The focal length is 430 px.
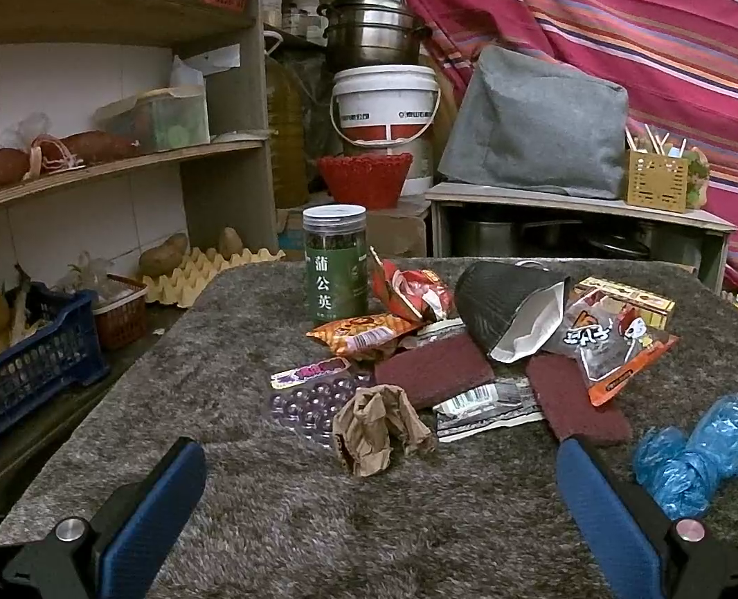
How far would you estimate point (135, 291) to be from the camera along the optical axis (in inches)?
24.65

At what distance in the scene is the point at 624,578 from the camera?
6.0 centimetres

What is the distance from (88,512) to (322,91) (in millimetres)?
1229

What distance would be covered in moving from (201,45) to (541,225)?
38.40 inches

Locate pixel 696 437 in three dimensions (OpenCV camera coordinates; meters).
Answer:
(0.197, 0.080, 0.192)

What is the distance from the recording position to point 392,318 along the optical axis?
0.364 metres

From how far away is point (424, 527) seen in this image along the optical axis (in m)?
0.205

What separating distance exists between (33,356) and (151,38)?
0.718 meters

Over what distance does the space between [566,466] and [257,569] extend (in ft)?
0.543

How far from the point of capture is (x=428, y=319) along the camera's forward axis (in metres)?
0.370

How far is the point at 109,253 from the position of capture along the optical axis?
788mm

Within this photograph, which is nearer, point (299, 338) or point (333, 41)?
point (299, 338)

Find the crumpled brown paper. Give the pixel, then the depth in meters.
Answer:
[379,428], 0.250 meters

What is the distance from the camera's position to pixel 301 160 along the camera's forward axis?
1117mm

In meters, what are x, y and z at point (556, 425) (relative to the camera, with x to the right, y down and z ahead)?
(0.123, 0.081, 0.253)

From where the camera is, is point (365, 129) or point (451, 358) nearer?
point (451, 358)

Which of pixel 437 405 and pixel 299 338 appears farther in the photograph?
pixel 299 338

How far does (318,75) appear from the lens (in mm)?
1160
